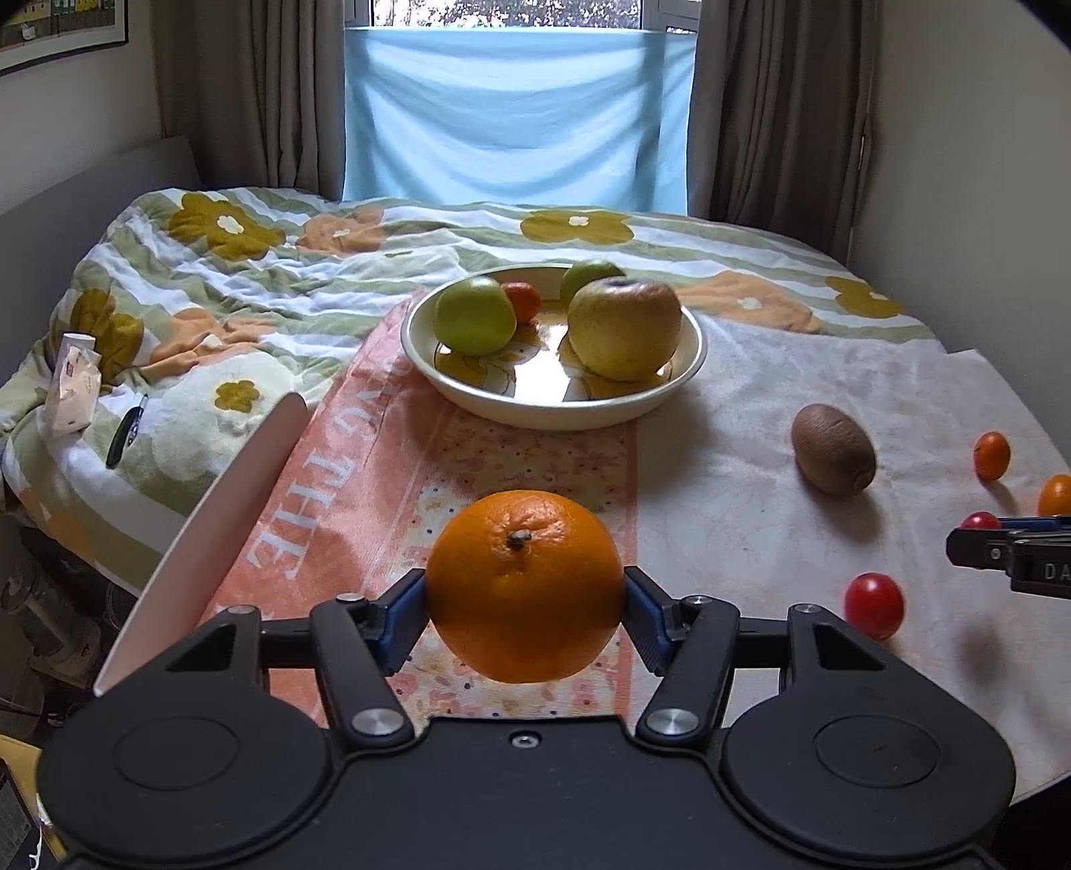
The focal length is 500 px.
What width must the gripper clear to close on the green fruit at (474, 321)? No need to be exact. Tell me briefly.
54 mm wide.
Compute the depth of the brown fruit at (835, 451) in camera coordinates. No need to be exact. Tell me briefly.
Roughly 241 mm.
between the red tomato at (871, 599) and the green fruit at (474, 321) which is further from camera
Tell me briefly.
The green fruit sits farther back.
